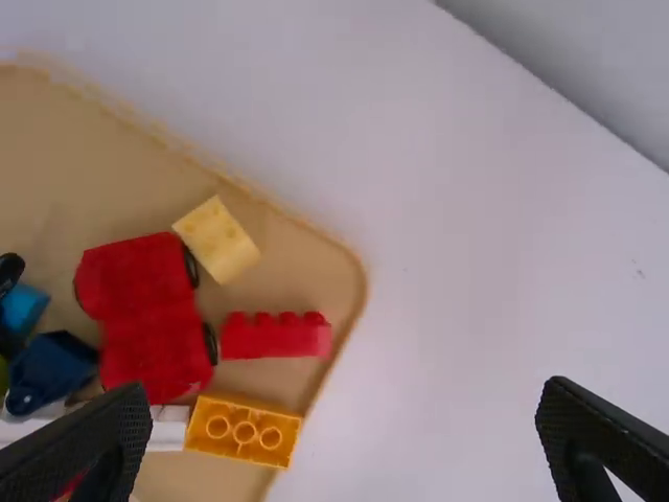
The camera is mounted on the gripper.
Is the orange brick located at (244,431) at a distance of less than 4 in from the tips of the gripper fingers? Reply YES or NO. NO
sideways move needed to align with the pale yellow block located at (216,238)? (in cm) 7.7 cm left
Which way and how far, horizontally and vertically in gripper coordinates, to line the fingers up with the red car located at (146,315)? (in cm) 11.0 cm left, 5.7 cm down
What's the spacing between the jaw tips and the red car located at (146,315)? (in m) 0.171 m
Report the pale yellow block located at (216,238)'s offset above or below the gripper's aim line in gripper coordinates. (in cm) 2.7 cm down
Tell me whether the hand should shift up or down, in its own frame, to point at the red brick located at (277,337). down
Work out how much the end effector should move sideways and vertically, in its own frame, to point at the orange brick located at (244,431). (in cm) 6.0 cm left, 13.0 cm down
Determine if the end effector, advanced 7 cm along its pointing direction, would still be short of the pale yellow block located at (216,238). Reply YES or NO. YES
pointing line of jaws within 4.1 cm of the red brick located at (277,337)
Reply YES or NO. NO
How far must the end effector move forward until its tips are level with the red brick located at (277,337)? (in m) 0.124 m
